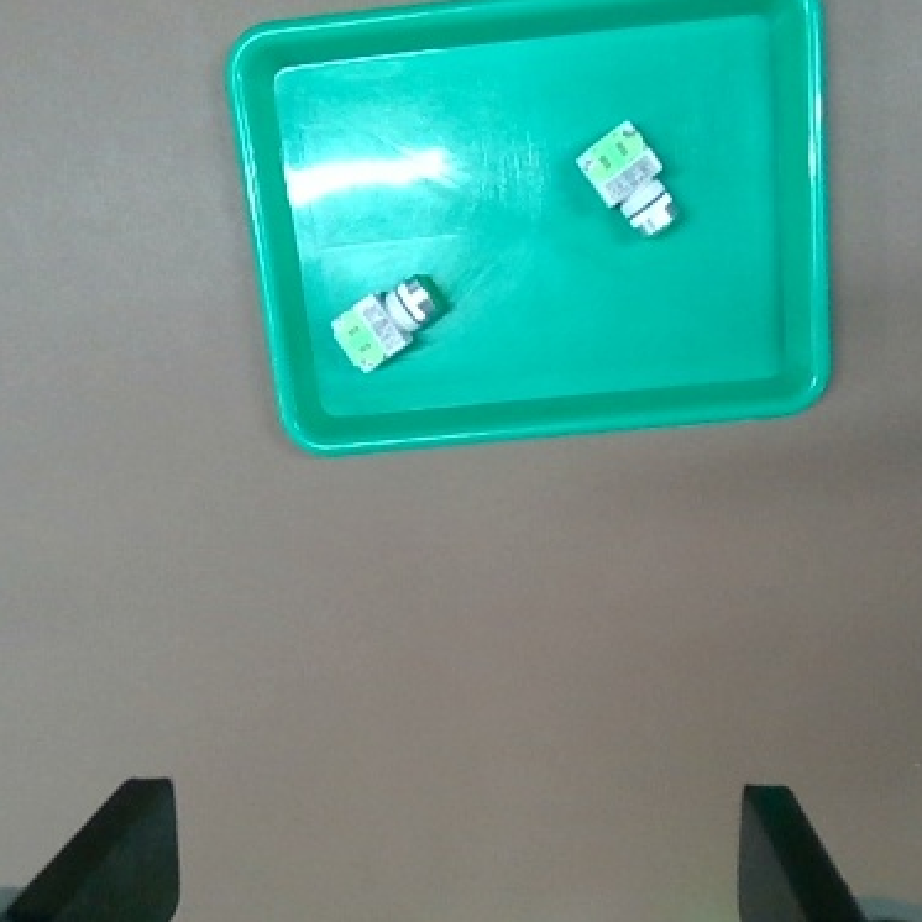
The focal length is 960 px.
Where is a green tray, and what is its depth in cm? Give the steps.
Location: (409, 137)
Edge pixels: (256, 237), (825, 185)
Apparent size = sqrt((825 - 256)**2 + (237 - 185)**2) = 571 px
Actual size ~ 33.5 cm
Distance from the camera = focal length * actual size / apparent size = 960 * 33.5 / 571 = 56.3 cm
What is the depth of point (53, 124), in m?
0.577
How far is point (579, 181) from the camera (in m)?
0.577
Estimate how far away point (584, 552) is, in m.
0.636
